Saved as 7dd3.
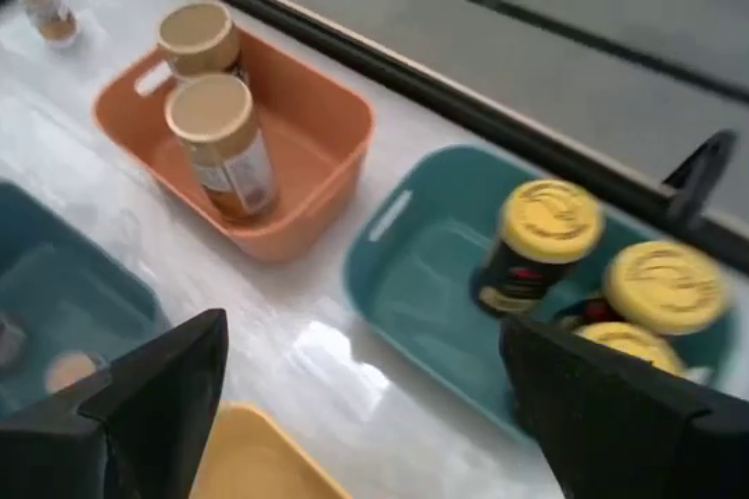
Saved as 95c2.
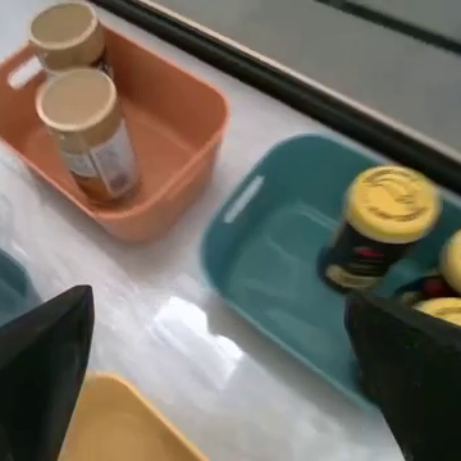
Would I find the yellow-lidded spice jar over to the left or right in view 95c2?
Right.
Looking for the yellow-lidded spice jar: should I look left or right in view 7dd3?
Right.
